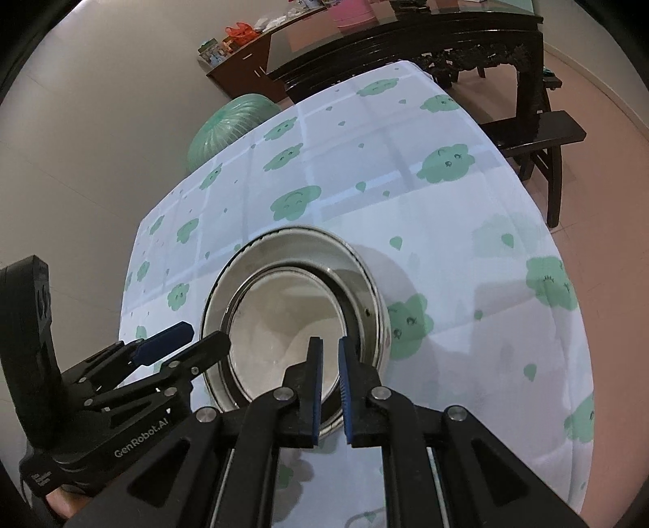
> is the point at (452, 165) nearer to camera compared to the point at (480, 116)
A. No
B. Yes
B
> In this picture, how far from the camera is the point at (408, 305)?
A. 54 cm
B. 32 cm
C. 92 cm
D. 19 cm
D
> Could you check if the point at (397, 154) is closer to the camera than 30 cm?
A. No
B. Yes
B
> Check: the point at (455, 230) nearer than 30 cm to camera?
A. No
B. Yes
B
